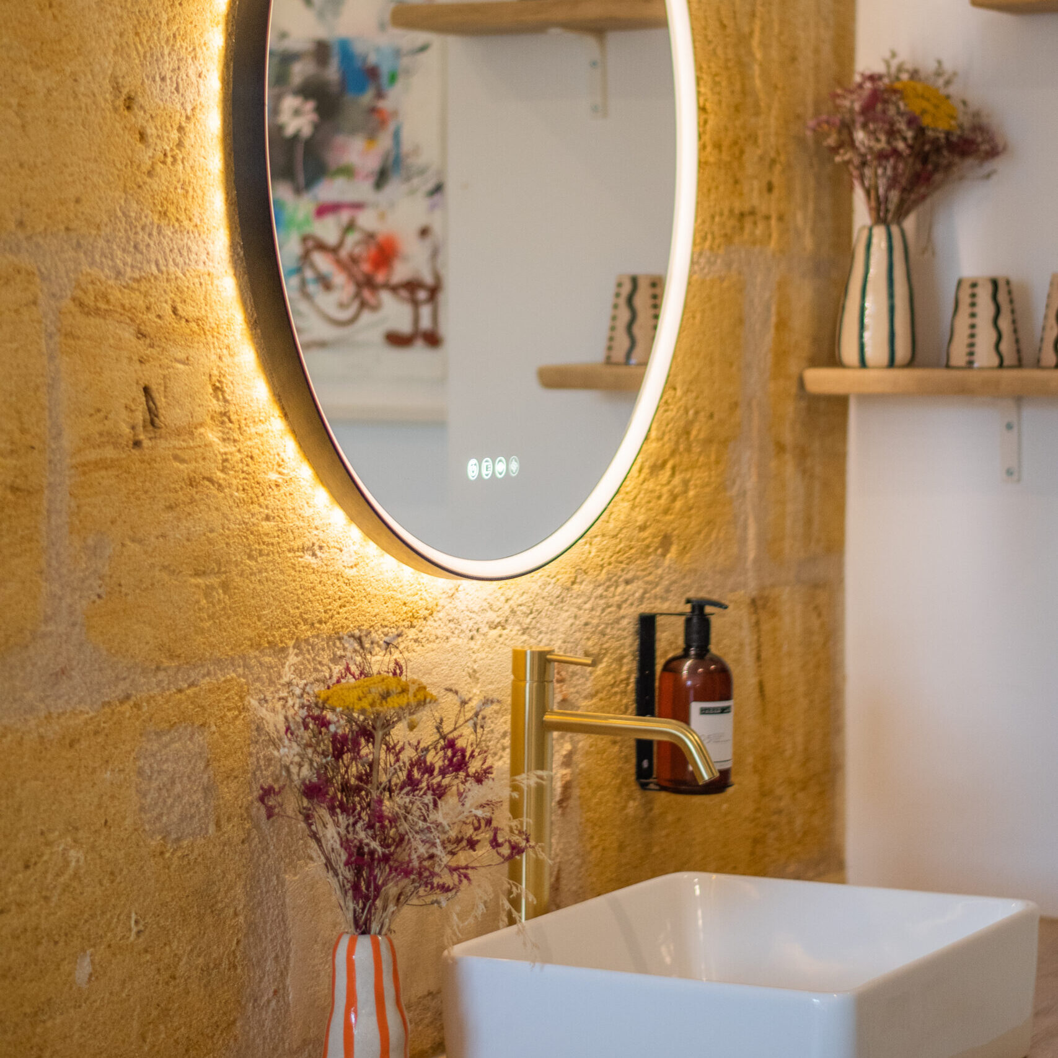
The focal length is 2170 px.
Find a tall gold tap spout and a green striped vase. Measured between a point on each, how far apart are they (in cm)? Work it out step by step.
Tall gold tap spout: pixel (540, 763), depth ≈ 220.7 cm
Green striped vase: pixel (878, 302), depth ≈ 269.1 cm
Gap in the image plane ≈ 67.1 cm
Depth gap = 269.1 − 220.7 = 48.4 cm
Straight-line distance = √(gap in the image plane² + depth gap²) = √(67.1² + 48.4²) = 82.7 cm
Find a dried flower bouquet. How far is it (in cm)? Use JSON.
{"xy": [388, 786], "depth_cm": 194.5}
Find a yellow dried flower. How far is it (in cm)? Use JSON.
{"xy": [378, 695], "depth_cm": 194.8}
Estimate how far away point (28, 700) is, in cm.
180.2
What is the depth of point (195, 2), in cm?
190.1
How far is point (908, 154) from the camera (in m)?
2.631
